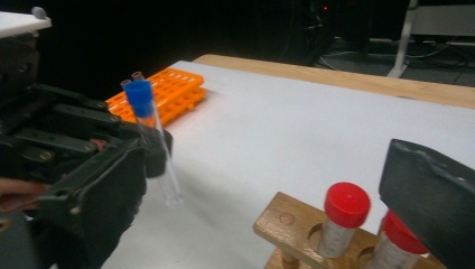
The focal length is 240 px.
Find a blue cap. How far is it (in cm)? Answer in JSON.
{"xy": [137, 89], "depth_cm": 14.1}
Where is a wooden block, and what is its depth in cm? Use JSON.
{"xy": [287, 225], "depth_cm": 16.1}
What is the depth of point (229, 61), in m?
0.669
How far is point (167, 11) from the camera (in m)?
1.362
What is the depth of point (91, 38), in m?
1.029
